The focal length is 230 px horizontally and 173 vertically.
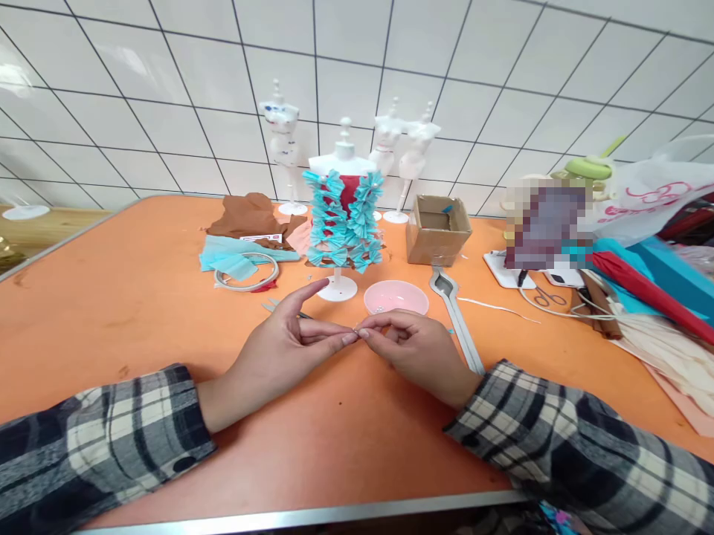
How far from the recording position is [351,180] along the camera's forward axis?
0.189 m

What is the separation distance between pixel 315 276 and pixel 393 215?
0.927 feet

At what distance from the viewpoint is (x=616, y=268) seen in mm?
347

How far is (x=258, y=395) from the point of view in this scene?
0.182 m

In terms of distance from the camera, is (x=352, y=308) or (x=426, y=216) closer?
(x=352, y=308)

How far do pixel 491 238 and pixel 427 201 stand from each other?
0.194 meters

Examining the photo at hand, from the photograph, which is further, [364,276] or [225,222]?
[225,222]

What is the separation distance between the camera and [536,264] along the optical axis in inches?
14.58

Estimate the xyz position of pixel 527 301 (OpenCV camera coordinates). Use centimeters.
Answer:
(28.1, 7.5, 35.8)

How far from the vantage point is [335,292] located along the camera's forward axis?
1.153 ft

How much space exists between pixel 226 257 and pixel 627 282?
631 mm

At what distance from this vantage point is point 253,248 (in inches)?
15.26

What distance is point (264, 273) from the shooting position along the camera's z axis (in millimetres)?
382

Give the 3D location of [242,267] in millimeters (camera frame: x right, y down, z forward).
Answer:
(-173, 1, 370)

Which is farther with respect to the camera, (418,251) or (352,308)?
(418,251)

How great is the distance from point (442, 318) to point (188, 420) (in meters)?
0.292

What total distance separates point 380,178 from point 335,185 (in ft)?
0.150

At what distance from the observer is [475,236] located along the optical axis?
1.642 ft

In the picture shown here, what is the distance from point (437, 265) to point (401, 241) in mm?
105

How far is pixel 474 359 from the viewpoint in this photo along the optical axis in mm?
280

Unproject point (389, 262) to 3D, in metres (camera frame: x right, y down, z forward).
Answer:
(0.060, -0.011, 0.420)
